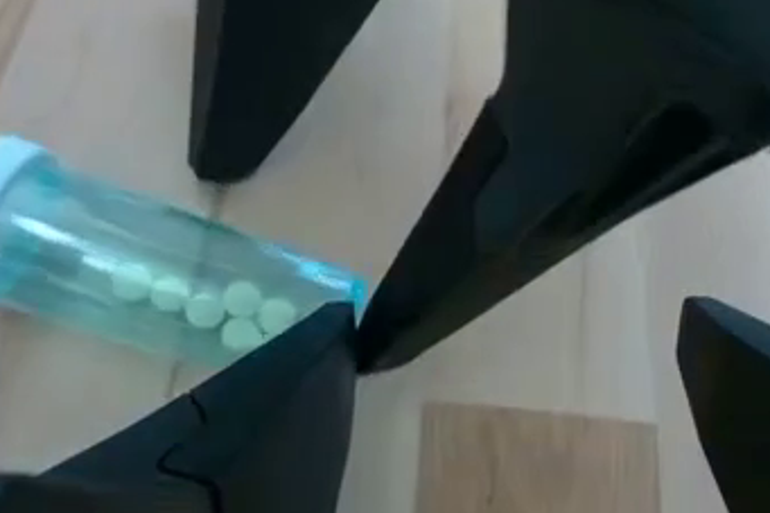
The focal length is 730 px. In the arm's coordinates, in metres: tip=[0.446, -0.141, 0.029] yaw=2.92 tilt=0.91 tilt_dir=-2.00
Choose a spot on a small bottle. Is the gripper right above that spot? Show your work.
Small bottle: at (50, 245)
Where the gripper would land: (463, 392)
Gap right in the image ≈ -0.072 m
Gap up in the image ≈ 0.016 m
Image right, in the arm's axes = (cos(yaw), sin(yaw)) = (cos(2.92), sin(2.92)) = (-0.976, 0.220)
Image up, in the arm's axes = (-sin(yaw), cos(yaw)) = (-0.220, -0.976)
Move = gap right × image right + gap up × image up = -0.072 × (-0.976, 0.220) + 0.016 × (-0.220, -0.976) = (0.067, -0.031) m
New position = tip + move = (0.446, -0.141) + (0.067, -0.031) = (0.513, -0.172) m
Distance to move = √(0.067² + (-0.031)²) = 0.074 m
Lined up (within 0.02 m)? 0.074 ≥ 0.02, so no
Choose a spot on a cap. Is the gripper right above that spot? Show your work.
Cap: at (5, 154)
Where the gripper would land: (463, 392)
Gap right in the image ≈ -0.081 m
Gap up in the image ≈ 0.027 m
Image right, in the arm's axes = (cos(yaw), sin(yaw)) = (cos(2.92), sin(2.92)) = (-0.976, 0.220)
Image up, in the arm's axes = (-sin(yaw), cos(yaw)) = (-0.220, -0.976)
Move = gap right × image right + gap up × image up = -0.081 × (-0.976, 0.220) + 0.027 × (-0.220, -0.976) = (0.073, -0.044) m
New position = tip + move = (0.446, -0.141) + (0.073, -0.044) = (0.519, -0.185) m
Distance to move = √(0.073² + (-0.044)²) = 0.085 m
Lined up (within 0.02 m)? 0.085 ≥ 0.02, so no
